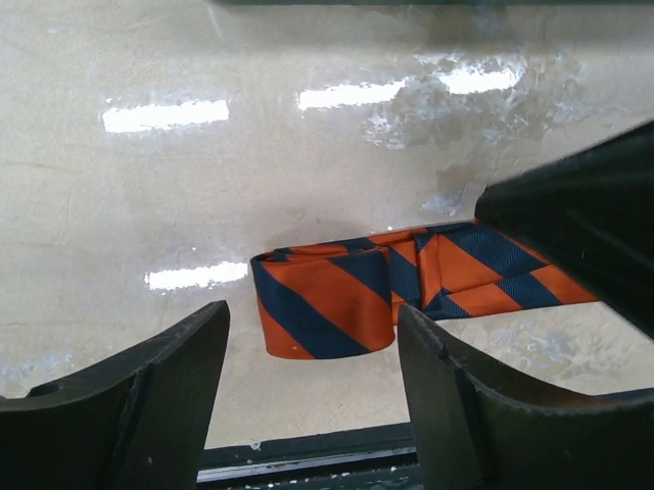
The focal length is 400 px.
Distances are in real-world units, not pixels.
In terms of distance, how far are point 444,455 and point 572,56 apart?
0.23 metres

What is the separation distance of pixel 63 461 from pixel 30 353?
229 mm

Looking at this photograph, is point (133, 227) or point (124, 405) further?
point (133, 227)

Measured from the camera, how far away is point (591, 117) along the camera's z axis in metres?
0.22

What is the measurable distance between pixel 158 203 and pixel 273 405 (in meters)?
0.14

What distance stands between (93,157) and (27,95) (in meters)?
0.04

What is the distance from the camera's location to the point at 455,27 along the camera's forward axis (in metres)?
0.21

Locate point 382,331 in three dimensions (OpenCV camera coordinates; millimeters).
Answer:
(23, 40, 191)

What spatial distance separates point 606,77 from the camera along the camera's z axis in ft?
0.72

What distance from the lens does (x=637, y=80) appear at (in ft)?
0.72

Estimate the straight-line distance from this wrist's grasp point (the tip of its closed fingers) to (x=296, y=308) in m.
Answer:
0.04

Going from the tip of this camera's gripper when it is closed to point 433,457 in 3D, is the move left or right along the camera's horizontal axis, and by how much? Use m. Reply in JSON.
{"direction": "right", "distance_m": 0.033}

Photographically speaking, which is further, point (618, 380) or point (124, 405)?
point (618, 380)

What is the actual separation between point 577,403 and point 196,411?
9.5 cm

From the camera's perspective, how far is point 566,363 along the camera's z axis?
0.840 ft

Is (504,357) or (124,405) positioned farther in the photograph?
(504,357)

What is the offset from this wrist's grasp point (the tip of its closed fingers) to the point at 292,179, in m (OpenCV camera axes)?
(-0.015, -0.063, 0.074)

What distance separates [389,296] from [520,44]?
154 millimetres

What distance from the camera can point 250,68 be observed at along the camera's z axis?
0.685ft

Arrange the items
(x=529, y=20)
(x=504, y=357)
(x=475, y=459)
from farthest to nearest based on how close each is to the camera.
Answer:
(x=504, y=357)
(x=529, y=20)
(x=475, y=459)

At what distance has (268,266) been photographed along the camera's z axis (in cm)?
19.2

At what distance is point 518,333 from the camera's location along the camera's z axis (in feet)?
0.82

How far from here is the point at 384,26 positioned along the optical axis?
20.8 cm

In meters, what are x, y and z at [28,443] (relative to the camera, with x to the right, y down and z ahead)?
(-0.039, 0.025, 0.050)

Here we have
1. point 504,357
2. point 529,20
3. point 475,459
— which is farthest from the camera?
point 504,357

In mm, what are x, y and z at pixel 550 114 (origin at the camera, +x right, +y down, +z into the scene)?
(122, -75, 222)

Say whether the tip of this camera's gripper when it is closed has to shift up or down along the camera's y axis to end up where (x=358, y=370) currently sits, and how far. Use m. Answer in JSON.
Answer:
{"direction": "down", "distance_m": 0.052}
